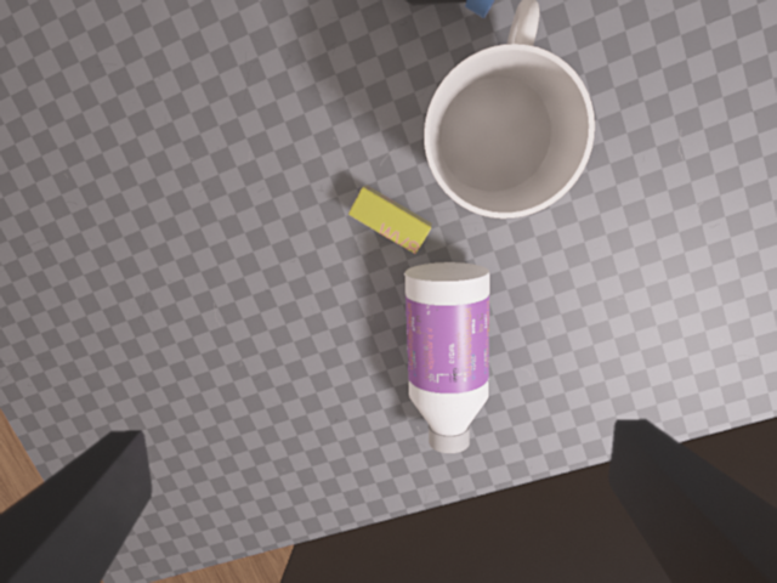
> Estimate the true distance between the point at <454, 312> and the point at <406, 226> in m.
0.069
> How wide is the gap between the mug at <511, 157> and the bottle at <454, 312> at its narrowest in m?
0.046
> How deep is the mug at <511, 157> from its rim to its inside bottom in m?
0.083
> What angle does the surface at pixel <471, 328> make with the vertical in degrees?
56
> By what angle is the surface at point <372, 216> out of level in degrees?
0
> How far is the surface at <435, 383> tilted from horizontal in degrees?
18
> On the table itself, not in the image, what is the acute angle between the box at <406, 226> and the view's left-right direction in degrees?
30
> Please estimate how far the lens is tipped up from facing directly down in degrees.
17
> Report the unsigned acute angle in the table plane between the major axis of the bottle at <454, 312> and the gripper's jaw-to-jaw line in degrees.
88
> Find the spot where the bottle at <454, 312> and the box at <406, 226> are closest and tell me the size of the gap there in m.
0.011
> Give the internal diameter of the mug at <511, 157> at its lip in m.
0.081
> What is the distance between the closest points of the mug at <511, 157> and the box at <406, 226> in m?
0.032
